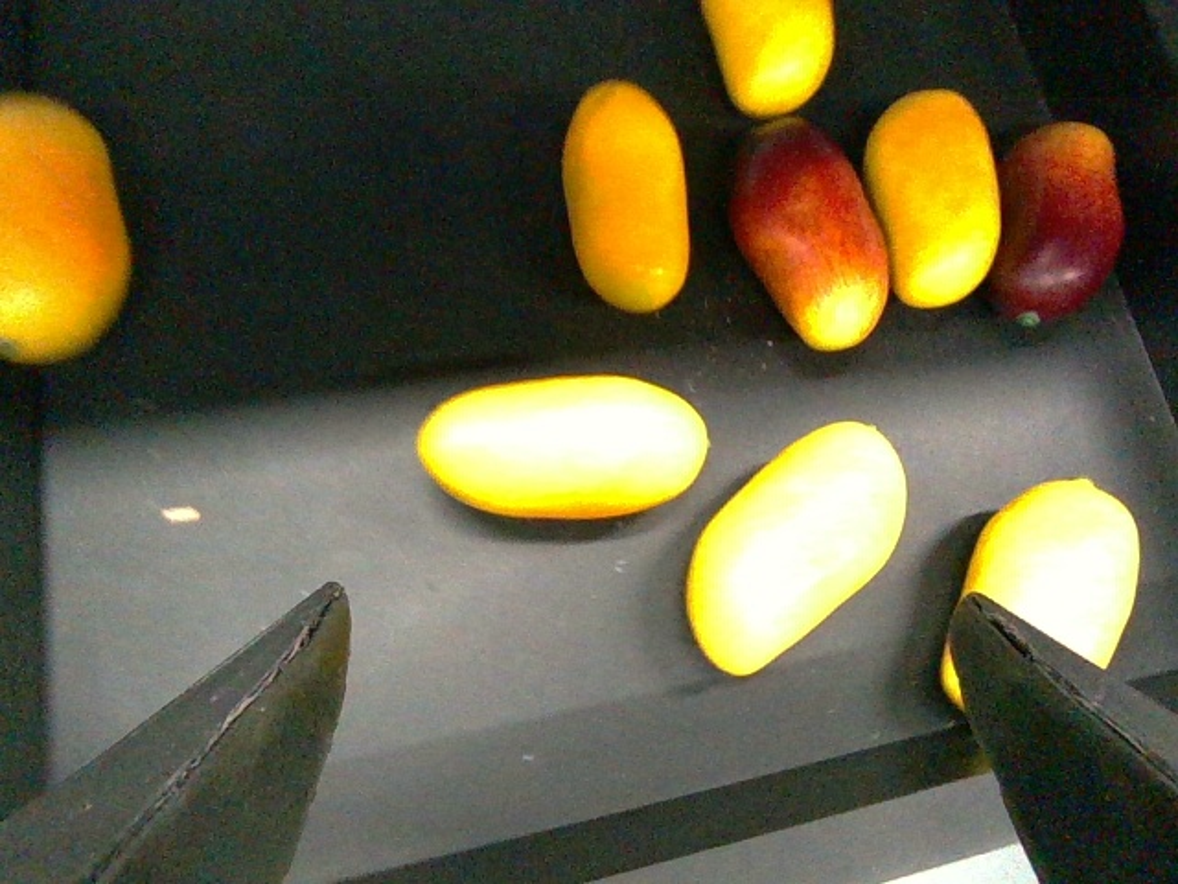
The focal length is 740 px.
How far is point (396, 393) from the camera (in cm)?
33.6
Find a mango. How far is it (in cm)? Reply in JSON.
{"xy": [807, 533], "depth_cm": 28.9}
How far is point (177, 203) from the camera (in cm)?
34.8
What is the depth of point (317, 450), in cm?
32.3
